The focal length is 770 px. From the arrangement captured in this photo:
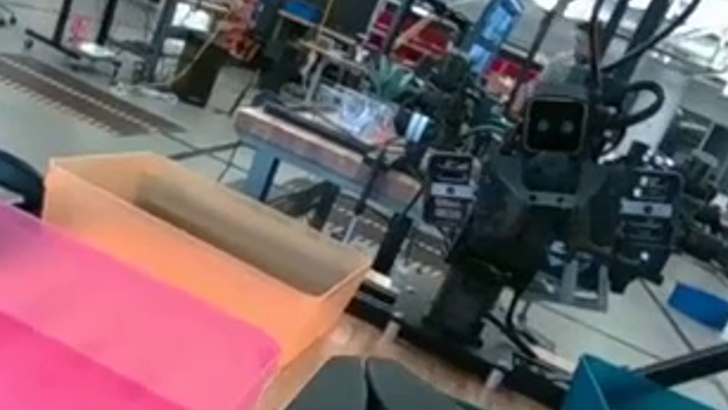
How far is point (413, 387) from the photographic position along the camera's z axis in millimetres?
93

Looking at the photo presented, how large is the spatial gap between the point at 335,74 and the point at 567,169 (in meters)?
3.870

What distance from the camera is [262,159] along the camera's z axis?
2.096 metres

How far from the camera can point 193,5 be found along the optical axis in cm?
450.6

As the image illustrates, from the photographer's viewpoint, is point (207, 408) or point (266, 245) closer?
point (207, 408)

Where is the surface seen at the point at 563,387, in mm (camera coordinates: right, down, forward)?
(192, 179, 754)

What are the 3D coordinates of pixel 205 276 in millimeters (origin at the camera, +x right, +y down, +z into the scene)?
(-127, 57, 601)

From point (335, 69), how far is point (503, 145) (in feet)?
12.497

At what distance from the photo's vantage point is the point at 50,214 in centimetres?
63.0

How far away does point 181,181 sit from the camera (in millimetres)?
817

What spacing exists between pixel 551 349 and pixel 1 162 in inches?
22.84

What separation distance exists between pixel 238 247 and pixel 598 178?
0.363m

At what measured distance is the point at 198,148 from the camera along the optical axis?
405.0 centimetres

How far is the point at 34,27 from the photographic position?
463.0 centimetres

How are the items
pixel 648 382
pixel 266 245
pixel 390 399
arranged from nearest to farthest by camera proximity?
pixel 390 399 < pixel 648 382 < pixel 266 245

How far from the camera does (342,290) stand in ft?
2.159

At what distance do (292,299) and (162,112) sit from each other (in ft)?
13.409

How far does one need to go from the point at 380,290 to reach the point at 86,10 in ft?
14.326

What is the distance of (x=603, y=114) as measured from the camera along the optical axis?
699 mm

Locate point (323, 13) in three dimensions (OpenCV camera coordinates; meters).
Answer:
(-0.246, -1.097, 4.509)

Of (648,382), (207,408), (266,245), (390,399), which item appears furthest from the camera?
(266,245)

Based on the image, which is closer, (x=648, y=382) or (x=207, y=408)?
(x=207, y=408)
